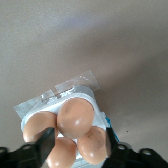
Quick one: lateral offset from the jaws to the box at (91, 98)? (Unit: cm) 1.4 centimetres right, more or less.
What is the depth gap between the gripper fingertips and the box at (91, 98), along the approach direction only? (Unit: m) Approximately 0.009 metres.
